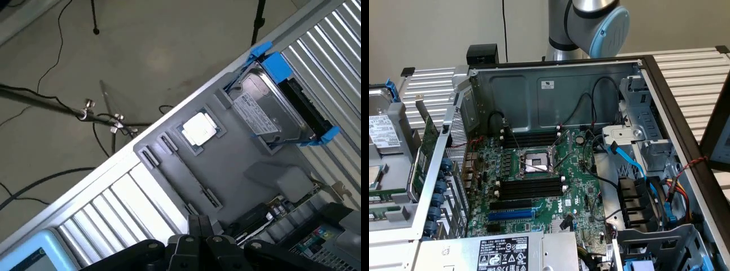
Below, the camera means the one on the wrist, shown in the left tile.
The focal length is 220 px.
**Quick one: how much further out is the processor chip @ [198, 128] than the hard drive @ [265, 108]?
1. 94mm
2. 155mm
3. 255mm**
1

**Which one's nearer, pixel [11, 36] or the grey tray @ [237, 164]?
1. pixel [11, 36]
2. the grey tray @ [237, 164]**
2

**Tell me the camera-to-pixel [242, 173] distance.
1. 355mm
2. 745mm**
1

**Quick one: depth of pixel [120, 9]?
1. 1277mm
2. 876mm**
1

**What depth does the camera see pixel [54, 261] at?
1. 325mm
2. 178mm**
1

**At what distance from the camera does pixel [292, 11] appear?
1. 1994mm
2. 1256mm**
2

